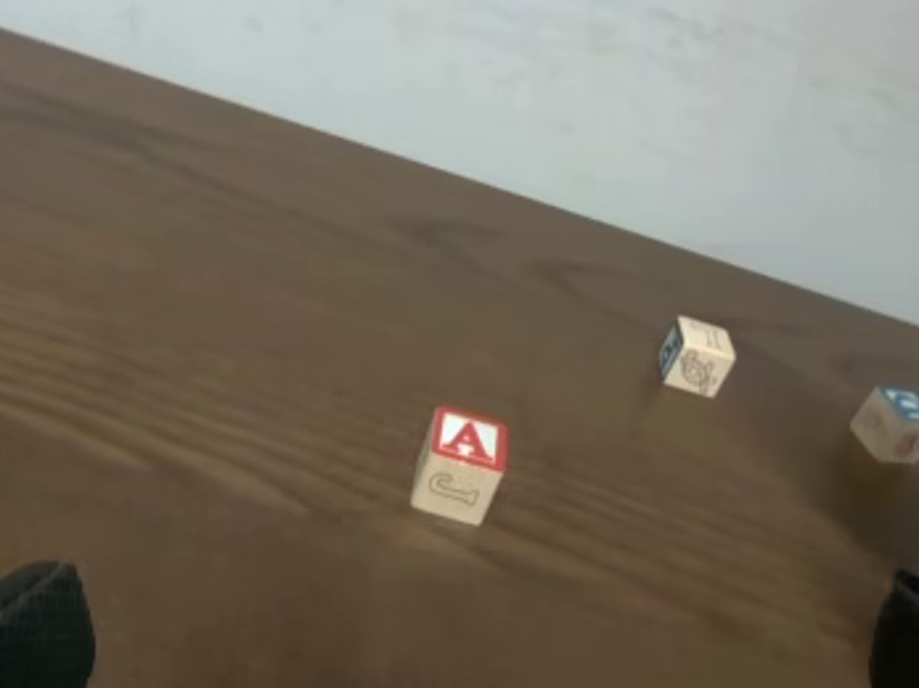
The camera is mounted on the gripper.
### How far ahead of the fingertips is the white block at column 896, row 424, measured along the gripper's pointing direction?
approximately 12.6 in

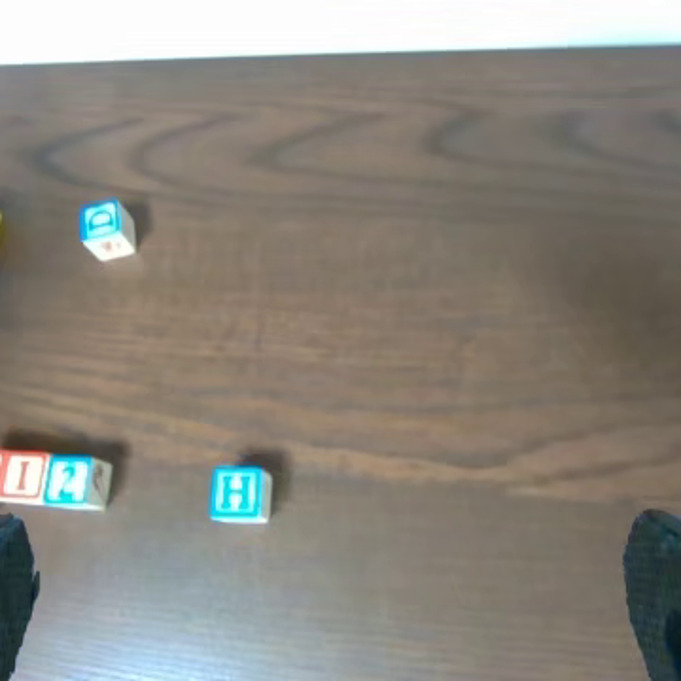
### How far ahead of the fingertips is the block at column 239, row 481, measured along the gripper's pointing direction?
approximately 9.0 in

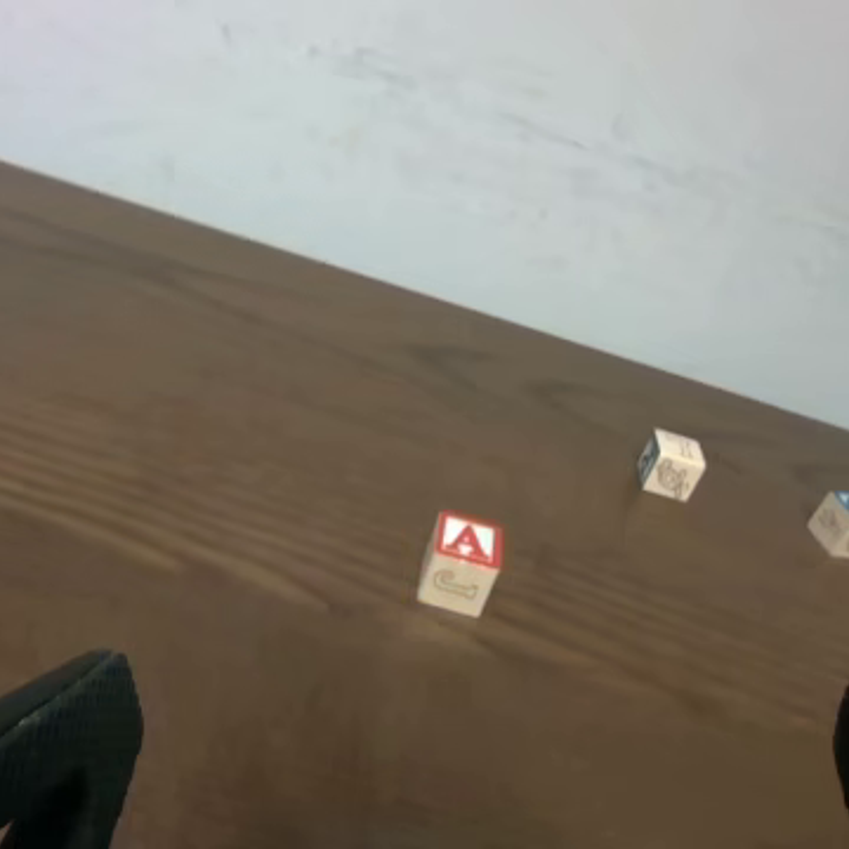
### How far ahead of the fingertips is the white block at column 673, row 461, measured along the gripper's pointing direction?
approximately 13.0 in

